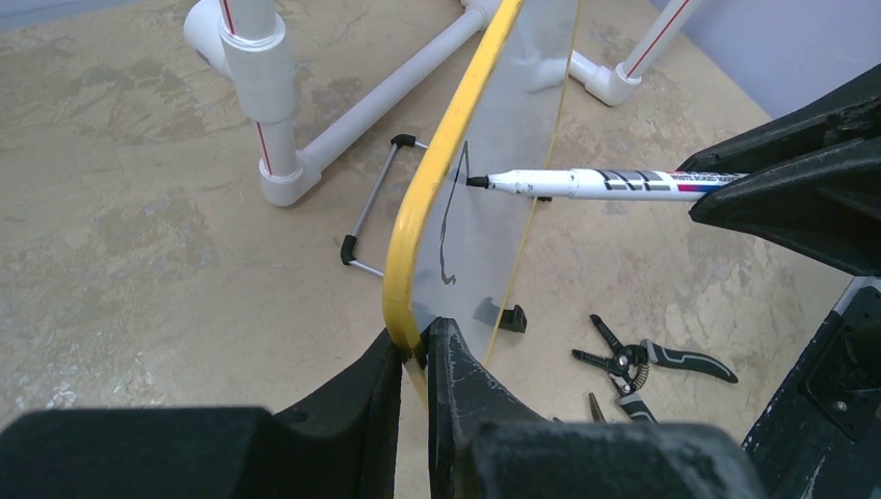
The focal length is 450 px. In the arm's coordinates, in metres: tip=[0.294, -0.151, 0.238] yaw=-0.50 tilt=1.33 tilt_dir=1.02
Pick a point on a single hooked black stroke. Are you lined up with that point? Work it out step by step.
Single hooked black stroke: pixel (443, 236)
Spot straight below the gripper: (423, 326)
Offset right in the picture ~ 0.000 m
Offset up in the picture ~ 0.017 m
Picture right, in the arm's axes = (cos(yaw), sin(yaw)) = (cos(-0.50), sin(-0.50)) = (0.878, -0.479)
Picture up, in the arm's axes = (-sin(yaw), cos(yaw)) = (0.479, 0.878)
Move = offset right * picture right + offset up * picture up = 0.000 * (0.878, -0.479) + 0.017 * (0.479, 0.878) = (0.008, 0.015) m
New position = tip + move = (0.294, -0.151) + (0.008, 0.015) = (0.302, -0.136) m
Length of the move = sqrt(0.008**2 + 0.015**2) = 0.017 m
Lined up (within 0.02 m)? 0.017 < 0.02, so yes
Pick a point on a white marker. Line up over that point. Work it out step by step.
White marker: pixel (603, 184)
Spot straight below the gripper: (423, 326)
Offset right in the picture ~ 0.050 m
Offset up in the picture ~ 0.039 m
Picture right, in the arm's axes = (cos(yaw), sin(yaw)) = (cos(-0.50), sin(-0.50)) = (0.878, -0.479)
Picture up, in the arm's axes = (-sin(yaw), cos(yaw)) = (0.479, 0.878)
Move = offset right * picture right + offset up * picture up = 0.050 * (0.878, -0.479) + 0.039 * (0.479, 0.878) = (0.063, 0.010) m
New position = tip + move = (0.294, -0.151) + (0.063, 0.010) = (0.357, -0.141) m
Length of the move = sqrt(0.063**2 + 0.010**2) = 0.064 m
Lined up to begin with (within 0.02 m)? 0.064 >= 0.02, so no
